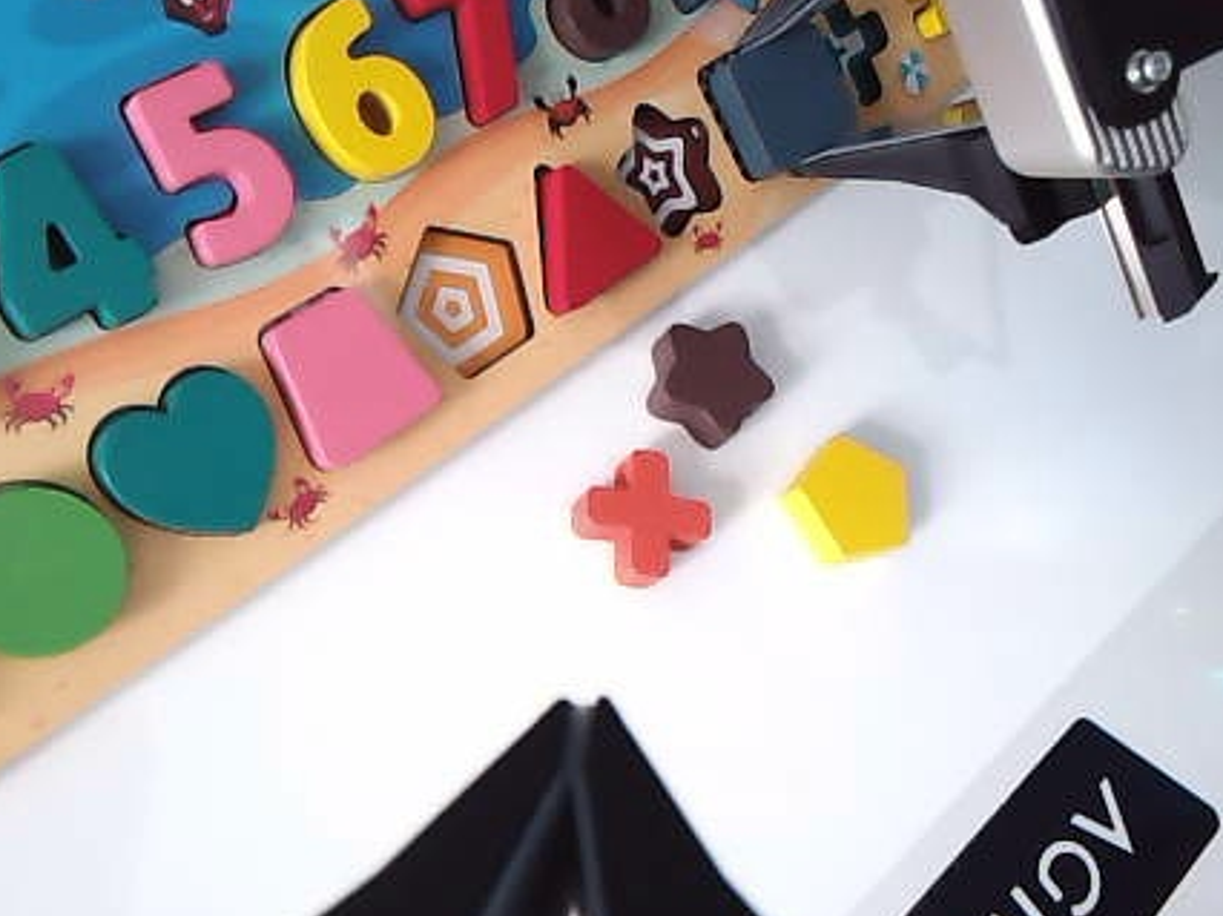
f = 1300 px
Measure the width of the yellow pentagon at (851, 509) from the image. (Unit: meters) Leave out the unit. 0.031
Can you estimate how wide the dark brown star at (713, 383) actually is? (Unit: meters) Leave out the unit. 0.027
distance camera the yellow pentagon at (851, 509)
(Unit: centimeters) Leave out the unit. 31.9
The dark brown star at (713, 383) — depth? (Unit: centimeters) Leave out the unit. 30.9
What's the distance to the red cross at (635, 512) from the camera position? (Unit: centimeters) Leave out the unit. 29.6
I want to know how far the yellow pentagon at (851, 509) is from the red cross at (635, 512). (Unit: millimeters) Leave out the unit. 57
